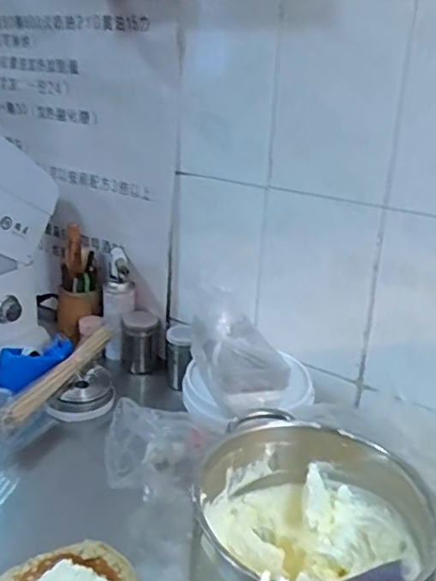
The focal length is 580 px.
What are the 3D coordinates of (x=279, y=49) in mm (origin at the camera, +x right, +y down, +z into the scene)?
(95, -373, 875)

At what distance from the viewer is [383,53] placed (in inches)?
31.39

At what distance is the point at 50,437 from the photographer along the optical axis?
100.3cm

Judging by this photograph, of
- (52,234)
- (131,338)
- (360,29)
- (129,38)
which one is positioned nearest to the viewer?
(360,29)

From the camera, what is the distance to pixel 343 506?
0.69 meters

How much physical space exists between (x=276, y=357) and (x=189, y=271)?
341mm

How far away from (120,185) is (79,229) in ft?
0.53

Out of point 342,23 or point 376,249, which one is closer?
point 342,23

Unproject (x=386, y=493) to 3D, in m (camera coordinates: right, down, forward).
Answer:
(0.184, 0.221, 0.667)

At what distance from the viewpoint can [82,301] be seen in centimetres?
120.2

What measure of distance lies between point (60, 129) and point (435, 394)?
35.48 inches

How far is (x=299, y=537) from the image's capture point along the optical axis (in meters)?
0.71

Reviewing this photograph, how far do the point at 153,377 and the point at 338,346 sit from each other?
0.39m

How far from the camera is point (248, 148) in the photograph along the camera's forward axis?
95.7 centimetres

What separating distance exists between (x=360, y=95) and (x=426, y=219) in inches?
8.06

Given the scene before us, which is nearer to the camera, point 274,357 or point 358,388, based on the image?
point 274,357

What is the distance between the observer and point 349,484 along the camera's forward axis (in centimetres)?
68.9

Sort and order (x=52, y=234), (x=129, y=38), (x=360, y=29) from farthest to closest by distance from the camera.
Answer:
1. (x=52, y=234)
2. (x=129, y=38)
3. (x=360, y=29)

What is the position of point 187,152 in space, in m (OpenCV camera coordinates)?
(-0.054, -0.244, 1.007)

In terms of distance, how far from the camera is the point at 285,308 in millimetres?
1024

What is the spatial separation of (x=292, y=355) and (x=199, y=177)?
0.35 meters

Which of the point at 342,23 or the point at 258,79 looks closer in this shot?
the point at 342,23

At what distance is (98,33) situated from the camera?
1080 millimetres
